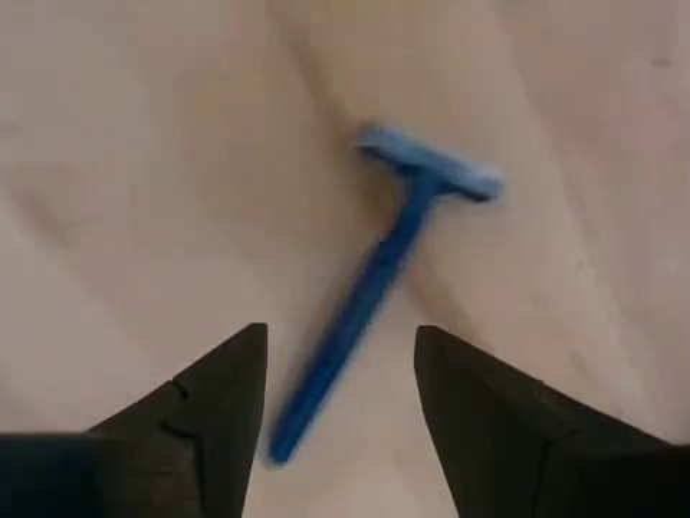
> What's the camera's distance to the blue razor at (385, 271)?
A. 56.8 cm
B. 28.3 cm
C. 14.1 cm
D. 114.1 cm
C
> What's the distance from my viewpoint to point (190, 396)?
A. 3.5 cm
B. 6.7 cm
B
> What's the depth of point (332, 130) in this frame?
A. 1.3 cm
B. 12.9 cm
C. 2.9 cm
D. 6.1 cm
B
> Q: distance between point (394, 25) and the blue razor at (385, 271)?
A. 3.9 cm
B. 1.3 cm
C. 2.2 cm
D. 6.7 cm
D
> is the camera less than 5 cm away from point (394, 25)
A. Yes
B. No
B
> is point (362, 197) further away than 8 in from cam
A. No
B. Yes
A
